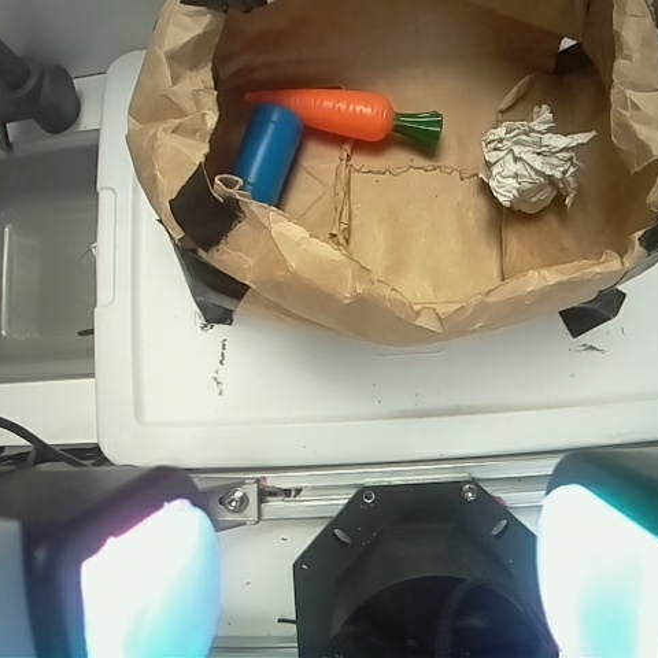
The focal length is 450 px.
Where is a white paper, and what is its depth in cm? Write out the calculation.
Pixel: (529, 163)
Edge pixels: (483, 142), (576, 172)
Apparent size = sqrt((576 - 483)^2 + (172 - 142)^2) = 98 px
Real size: about 5.6 cm
Depth = focal length * real size / apparent size = 450 * 5.6 / 98 = 25.7 cm
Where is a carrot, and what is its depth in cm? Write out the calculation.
Pixel: (359, 115)
Edge pixels: (245, 101), (442, 125)
Apparent size = sqrt((442 - 245)^2 + (125 - 101)^2) = 198 px
Real size: about 12.6 cm
Depth = focal length * real size / apparent size = 450 * 12.6 / 198 = 28.6 cm
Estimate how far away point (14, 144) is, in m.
0.332
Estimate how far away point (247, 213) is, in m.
0.174
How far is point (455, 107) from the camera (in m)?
0.301
